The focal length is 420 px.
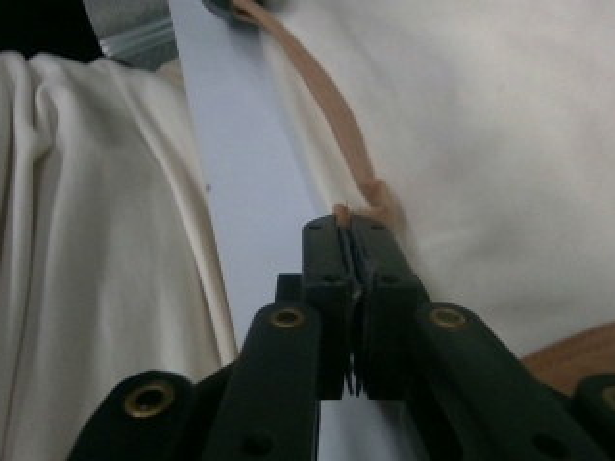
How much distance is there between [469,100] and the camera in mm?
142

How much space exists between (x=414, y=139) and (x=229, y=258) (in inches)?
2.89

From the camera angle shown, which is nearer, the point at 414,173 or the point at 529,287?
the point at 529,287

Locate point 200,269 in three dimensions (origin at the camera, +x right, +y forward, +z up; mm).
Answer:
(-42, 166, -16)

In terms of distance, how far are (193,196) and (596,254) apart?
5.83 inches

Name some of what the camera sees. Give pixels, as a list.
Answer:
- band [369,193]

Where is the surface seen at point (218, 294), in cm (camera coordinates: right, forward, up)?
(-3.4, 15.7, -2.4)

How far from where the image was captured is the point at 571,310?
107 millimetres

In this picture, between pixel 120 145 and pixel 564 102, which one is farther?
pixel 120 145

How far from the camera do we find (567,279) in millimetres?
113

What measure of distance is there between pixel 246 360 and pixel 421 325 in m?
0.030

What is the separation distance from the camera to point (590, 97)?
133 mm

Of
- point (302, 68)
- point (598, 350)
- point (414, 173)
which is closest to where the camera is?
point (598, 350)

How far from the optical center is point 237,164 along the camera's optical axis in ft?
0.509

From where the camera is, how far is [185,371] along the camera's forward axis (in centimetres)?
14.9

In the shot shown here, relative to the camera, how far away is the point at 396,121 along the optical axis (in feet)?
0.470

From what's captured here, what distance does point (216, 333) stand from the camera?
0.507 feet

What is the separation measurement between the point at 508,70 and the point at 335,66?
6.0cm
